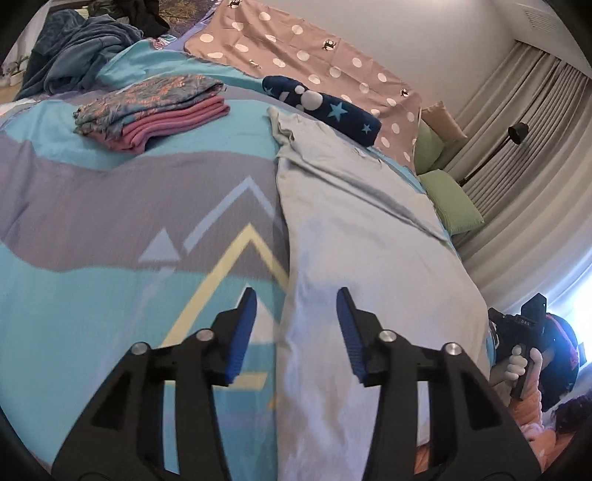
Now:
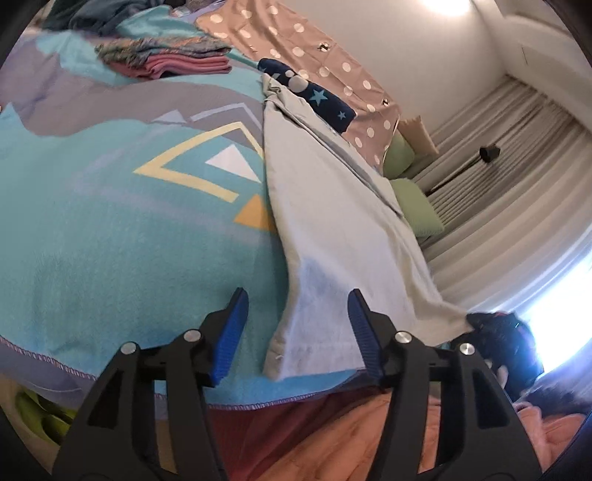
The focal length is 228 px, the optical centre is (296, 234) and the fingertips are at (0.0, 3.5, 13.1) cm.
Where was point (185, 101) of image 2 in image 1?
[174, 204]
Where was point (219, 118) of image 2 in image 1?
[221, 230]
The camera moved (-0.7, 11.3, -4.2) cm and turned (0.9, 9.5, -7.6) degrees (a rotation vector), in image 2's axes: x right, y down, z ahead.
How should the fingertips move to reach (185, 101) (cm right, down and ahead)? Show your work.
Match in image 1: (174, 204)
Lens distortion: too large to triangulate
Depth by eye ≈ 20.7 cm
Right of the camera ≈ -12.7 cm
Down from the camera ≈ -15.4 cm
Offset = (right, down, depth) - fingertips = (-12.7, -15.4, 20.7) - (0.0, 3.5, 13.1) = (-12.7, -18.9, 7.6) cm
Between the fingers? no
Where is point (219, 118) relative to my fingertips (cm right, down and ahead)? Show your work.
Match in image 1: (221, 230)
Lens distortion: too large to triangulate
Depth by eye ≈ 21.0 cm
Right of the camera ≈ -8.1 cm
Down from the camera ≈ -12.4 cm
Offset = (right, down, depth) - fingertips = (-8.1, -12.4, 21.0) - (0.0, 3.5, 13.1) = (-8.1, -15.9, 7.9) cm
Between the fingers? no
